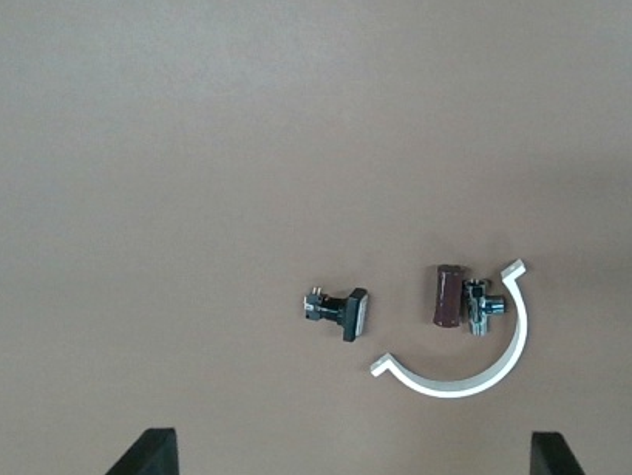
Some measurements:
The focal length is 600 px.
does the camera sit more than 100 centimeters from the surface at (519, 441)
No.
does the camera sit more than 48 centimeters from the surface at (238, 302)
Yes.
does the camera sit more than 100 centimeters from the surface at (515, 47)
No.
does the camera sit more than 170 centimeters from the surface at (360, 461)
No.
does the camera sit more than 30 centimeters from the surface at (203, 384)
Yes.
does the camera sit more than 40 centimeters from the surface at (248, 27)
Yes.
